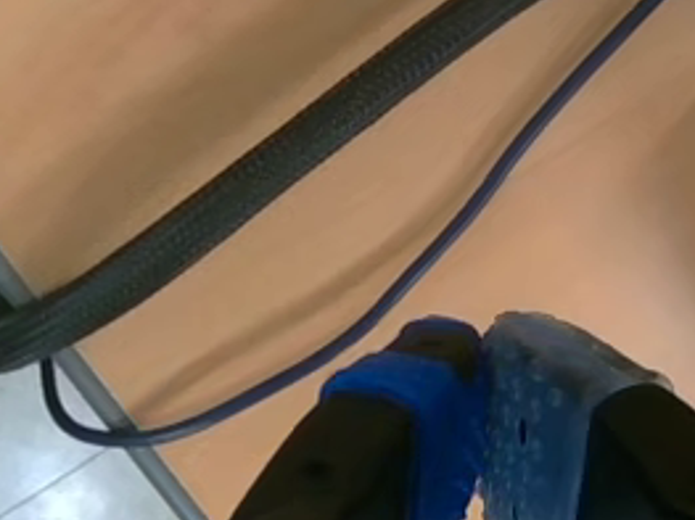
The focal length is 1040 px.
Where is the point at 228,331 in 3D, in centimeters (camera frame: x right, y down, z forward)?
(-3.8, 2.3, 33.4)

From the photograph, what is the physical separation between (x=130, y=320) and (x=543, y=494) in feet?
0.761

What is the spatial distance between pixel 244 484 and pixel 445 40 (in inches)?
6.43

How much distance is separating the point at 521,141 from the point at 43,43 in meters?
0.146

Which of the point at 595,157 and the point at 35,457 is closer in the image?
the point at 595,157

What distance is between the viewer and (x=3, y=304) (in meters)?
0.325

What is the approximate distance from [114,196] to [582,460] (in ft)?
0.774

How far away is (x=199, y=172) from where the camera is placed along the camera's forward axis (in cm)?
31.8

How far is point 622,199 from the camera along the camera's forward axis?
0.350 meters

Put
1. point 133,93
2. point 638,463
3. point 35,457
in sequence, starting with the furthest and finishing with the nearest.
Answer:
point 35,457 → point 133,93 → point 638,463

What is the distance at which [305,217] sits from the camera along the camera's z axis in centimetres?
32.8

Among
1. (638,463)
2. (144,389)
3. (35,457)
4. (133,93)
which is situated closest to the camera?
(638,463)

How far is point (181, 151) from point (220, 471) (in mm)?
109

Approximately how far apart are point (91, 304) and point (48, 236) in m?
0.029

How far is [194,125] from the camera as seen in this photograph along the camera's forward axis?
314 millimetres

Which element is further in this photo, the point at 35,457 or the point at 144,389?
the point at 35,457

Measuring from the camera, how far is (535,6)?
1.065ft

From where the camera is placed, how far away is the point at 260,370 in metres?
0.340

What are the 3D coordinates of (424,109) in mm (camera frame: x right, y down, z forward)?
(24, -47, 327)

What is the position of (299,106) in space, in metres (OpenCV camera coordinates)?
(-0.014, -0.046, 0.318)

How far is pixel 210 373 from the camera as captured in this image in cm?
33.7

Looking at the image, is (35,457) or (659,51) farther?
(35,457)

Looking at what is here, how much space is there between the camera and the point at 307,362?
0.339 meters
